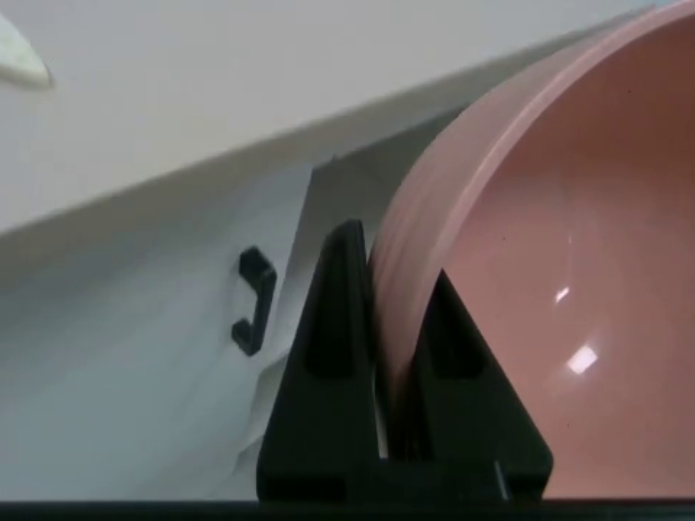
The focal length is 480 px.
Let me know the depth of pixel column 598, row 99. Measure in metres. 0.128 metres
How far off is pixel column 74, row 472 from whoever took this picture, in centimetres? 31.0 centimetres
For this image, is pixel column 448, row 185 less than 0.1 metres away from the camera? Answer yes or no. yes
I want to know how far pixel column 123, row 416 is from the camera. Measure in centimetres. 30.7 centimetres
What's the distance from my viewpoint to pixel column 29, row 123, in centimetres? 16.4 centimetres
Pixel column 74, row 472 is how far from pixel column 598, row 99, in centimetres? 36.0 centimetres
